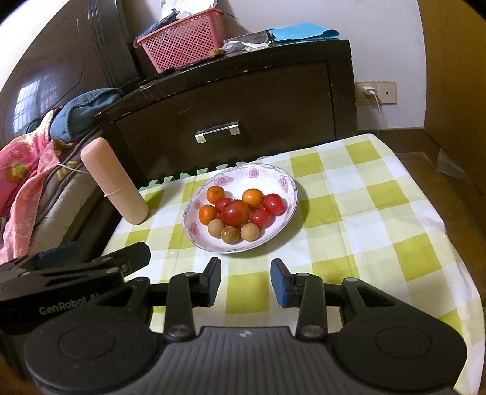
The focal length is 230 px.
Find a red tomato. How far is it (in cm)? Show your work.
Position in the image: (274, 204)
Edge pixels: (265, 195), (283, 213)
Apparent span = sqrt((283 - 265)^2 + (213 - 195)^2) = 25 px
True span: about 3.6 cm
Depth = focal length * true span / apparent span = 230 * 3.6 / 25 = 33.1 cm
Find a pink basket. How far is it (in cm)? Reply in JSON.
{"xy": [184, 41], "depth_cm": 47.2}
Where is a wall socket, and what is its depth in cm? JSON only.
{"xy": [387, 89], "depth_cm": 61.5}
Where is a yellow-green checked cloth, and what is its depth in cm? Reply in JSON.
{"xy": [363, 221], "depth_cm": 28.2}
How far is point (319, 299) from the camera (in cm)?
7.5
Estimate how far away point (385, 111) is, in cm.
67.7
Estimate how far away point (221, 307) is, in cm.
26.4
